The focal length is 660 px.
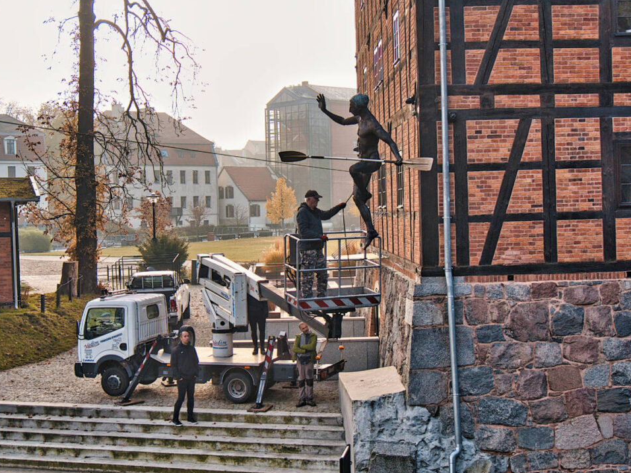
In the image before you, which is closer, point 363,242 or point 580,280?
point 580,280

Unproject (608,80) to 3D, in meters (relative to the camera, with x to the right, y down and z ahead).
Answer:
(4.87, -2.58, 11.03)

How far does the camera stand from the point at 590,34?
1102 centimetres

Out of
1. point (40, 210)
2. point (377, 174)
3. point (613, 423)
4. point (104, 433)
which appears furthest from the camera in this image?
point (40, 210)

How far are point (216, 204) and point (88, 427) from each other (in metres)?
63.3

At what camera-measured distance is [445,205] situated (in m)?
10.7

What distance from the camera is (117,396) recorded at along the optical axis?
46.6 feet

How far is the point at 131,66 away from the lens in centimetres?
2626

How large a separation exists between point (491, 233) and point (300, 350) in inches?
172

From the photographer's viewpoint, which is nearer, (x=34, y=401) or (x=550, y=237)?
(x=550, y=237)

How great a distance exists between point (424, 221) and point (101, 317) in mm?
7491

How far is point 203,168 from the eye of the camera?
7405 cm

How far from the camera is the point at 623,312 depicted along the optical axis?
429 inches

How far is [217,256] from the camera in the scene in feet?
48.6

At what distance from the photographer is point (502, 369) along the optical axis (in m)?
10.8

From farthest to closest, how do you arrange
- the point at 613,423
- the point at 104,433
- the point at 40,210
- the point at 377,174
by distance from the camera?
the point at 40,210, the point at 377,174, the point at 104,433, the point at 613,423

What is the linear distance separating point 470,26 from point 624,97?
2820 millimetres

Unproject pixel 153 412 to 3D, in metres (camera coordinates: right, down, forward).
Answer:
(-3.20, 3.48, 13.10)

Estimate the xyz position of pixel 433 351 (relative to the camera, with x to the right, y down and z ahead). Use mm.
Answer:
(1920, 1882, 10820)

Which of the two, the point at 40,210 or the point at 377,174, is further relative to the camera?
the point at 40,210

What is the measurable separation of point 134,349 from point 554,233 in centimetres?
881

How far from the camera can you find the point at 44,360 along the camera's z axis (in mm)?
18431

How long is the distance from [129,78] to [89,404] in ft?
52.9
